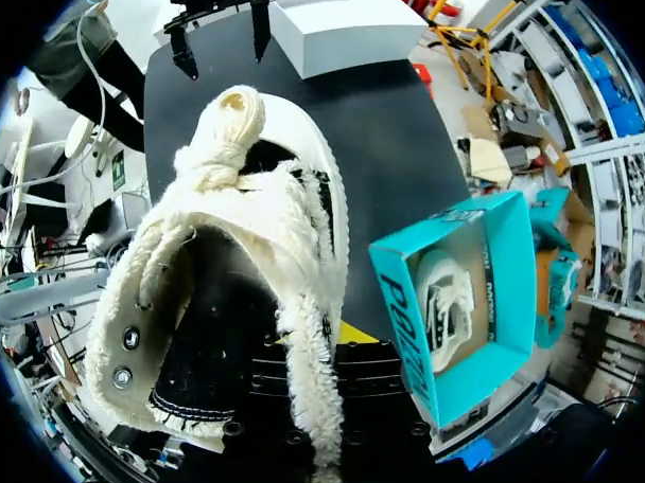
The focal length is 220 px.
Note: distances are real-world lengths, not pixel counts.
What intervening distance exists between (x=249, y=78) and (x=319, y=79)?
6.17 inches

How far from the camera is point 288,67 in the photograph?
39.0cm

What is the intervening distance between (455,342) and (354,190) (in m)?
0.36

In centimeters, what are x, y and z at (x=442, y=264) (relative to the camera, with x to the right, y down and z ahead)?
(22.5, 4.3, 37.7)

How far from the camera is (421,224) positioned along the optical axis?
15.26 inches

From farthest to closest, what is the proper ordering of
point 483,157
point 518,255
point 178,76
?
point 483,157 → point 178,76 → point 518,255

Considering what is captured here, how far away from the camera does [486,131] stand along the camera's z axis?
3.758 ft

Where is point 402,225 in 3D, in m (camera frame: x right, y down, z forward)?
(0.157, -0.033, 0.422)

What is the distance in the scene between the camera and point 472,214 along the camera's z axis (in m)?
0.28

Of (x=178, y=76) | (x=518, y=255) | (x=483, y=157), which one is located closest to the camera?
(x=518, y=255)

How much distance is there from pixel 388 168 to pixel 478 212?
203mm

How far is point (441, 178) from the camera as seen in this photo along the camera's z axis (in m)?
0.43

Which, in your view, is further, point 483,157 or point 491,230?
point 483,157

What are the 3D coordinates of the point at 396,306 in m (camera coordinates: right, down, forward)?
(0.125, 0.111, 0.357)

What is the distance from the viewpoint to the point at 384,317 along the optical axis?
42.8 cm

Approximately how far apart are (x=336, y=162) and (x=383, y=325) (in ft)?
1.11

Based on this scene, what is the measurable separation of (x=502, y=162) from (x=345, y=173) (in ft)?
4.25

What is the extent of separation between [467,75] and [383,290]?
200.2 cm

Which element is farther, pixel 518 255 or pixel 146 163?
pixel 146 163

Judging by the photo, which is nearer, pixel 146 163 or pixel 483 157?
pixel 146 163

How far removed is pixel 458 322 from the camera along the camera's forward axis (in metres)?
0.35

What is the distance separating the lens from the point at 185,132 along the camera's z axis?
1.239 ft

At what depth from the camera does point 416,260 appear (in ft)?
1.36
